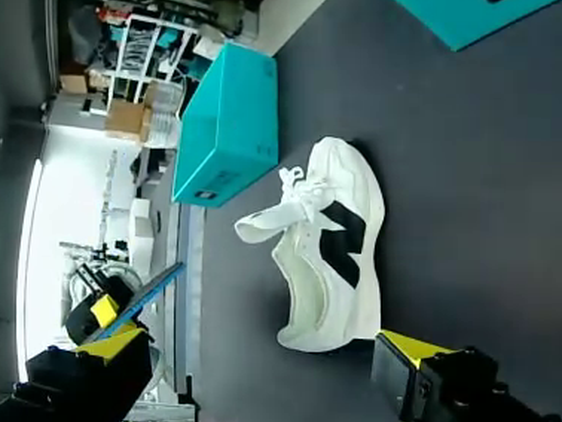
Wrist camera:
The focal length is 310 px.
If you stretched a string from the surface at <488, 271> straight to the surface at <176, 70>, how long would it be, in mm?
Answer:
Roughly 4193 mm.
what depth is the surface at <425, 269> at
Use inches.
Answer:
Roughly 12.6 in.
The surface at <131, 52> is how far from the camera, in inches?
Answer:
Roughly 123.2 in.
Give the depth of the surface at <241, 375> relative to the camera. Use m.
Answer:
Roughly 0.660 m.
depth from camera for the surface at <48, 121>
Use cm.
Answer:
Roughly 390.0 cm.
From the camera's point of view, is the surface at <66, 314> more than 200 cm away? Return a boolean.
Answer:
False
